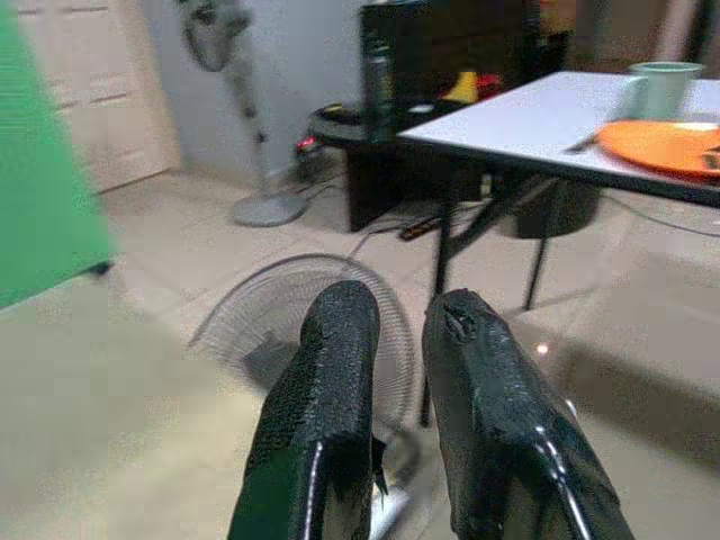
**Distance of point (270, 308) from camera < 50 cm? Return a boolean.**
False

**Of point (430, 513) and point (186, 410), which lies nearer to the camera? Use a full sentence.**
Depth-wise, of point (430, 513) and point (186, 410), the nearer is point (186, 410).

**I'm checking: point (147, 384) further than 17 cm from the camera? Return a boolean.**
True

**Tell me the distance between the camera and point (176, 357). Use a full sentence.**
Point (176, 357) has a depth from the camera of 32.0 cm.

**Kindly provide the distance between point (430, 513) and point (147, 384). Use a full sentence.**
Going straight from point (430, 513) to point (147, 384) covers 78.0 cm.

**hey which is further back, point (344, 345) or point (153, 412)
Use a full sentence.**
Checking point (344, 345) against point (153, 412), the farther from the camera turns out to be point (153, 412).

